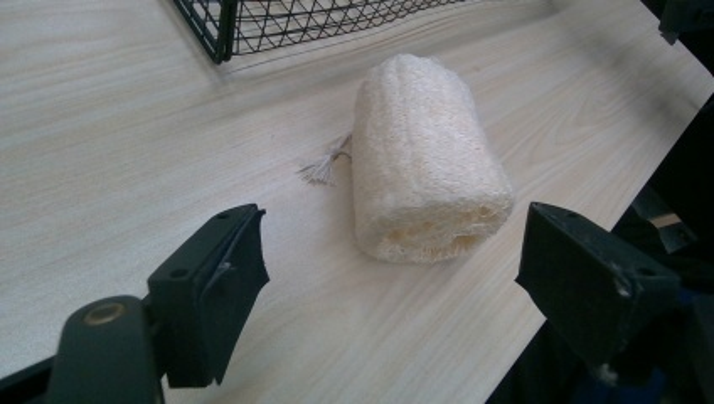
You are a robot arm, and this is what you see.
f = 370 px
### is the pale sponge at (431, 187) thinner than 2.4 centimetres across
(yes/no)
no

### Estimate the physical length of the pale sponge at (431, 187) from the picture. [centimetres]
Looks like 9.2 centimetres.

